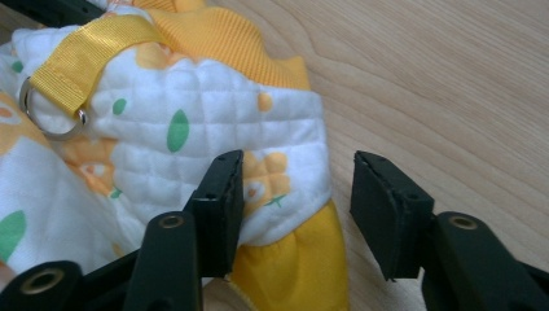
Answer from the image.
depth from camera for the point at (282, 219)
Around 10.1 cm.

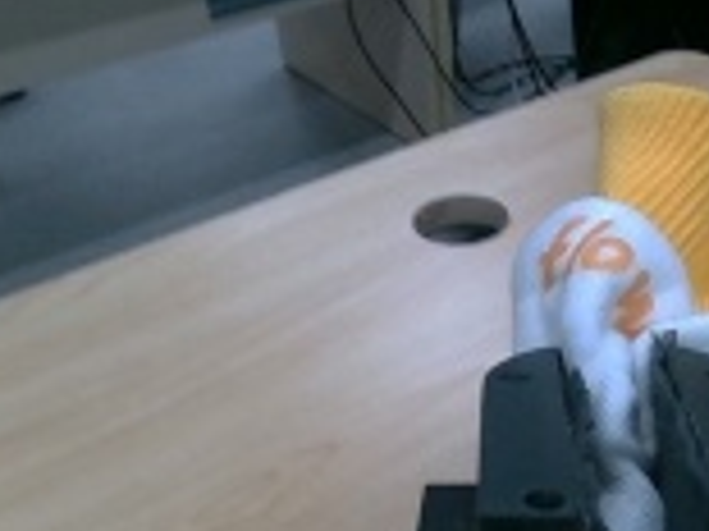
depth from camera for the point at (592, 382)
Around 9.7 cm.

